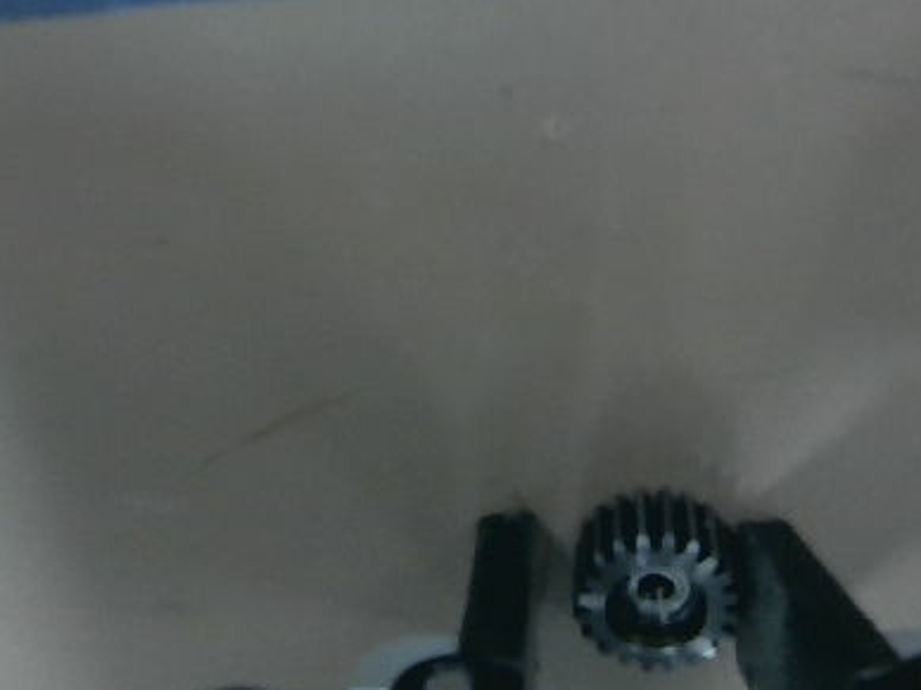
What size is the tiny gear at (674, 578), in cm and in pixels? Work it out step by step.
Actual size ≈ 2.1 cm
Opposite edges: (575, 588), (734, 573)
Apparent size = sqrt((734 - 575)^2 + (588 - 573)^2) = 160 px
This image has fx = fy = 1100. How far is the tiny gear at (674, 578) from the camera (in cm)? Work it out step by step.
Depth = focal length * actual size / apparent size = 1100 * 2.1 / 160 = 14.4 cm
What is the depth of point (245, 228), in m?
0.140
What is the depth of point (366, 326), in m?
0.144
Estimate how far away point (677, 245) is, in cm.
13.8
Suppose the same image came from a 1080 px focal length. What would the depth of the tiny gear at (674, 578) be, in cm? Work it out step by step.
Depth = focal length * actual size / apparent size = 1080 * 2.1 / 160 = 14.2 cm
